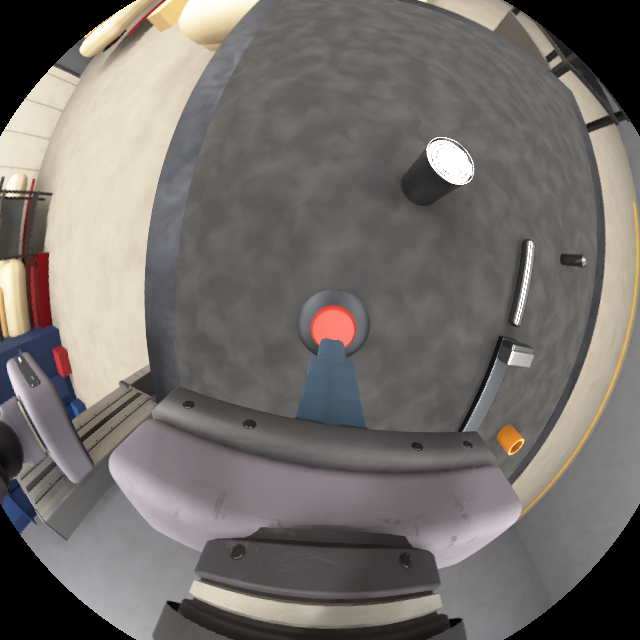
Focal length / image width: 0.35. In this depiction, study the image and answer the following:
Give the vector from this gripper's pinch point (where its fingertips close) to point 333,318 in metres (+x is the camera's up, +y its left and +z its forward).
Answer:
(0.031, -0.006, 0.047)

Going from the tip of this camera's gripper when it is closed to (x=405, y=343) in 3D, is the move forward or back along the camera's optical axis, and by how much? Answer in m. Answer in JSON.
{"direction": "forward", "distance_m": 0.075}

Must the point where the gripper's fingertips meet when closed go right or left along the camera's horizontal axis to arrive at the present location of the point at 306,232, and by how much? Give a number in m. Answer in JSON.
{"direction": "left", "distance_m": 0.026}

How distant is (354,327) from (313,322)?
0.157 ft

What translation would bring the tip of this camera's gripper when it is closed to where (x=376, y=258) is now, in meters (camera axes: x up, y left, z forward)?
(0.104, -0.059, 0.052)

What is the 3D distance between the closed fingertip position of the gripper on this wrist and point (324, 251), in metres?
0.124

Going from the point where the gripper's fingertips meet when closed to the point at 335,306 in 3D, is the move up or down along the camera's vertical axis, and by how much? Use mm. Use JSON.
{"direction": "up", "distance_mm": 45}

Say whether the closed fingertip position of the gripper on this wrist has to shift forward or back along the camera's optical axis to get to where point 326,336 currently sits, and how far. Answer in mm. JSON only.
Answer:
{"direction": "forward", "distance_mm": 53}

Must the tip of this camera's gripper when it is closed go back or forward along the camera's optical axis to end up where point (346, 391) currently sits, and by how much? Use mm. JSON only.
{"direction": "back", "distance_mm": 90}

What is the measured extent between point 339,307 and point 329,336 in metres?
0.036

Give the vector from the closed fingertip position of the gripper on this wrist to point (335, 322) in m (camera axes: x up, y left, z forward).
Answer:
(0.026, -0.008, 0.048)

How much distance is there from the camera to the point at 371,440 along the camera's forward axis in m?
0.067

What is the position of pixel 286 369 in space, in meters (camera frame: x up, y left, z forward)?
(-0.068, 0.046, 0.300)

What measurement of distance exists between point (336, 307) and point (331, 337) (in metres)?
0.036

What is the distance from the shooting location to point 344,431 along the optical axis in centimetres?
7.0

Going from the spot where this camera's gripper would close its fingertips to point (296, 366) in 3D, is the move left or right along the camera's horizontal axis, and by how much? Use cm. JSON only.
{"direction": "left", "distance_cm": 4.2}

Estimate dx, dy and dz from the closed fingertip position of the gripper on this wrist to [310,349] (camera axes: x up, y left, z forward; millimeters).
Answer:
(-9, 22, 78)

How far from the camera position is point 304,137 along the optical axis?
8.80 inches

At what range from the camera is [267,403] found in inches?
12.47

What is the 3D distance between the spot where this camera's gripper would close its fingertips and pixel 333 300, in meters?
0.079
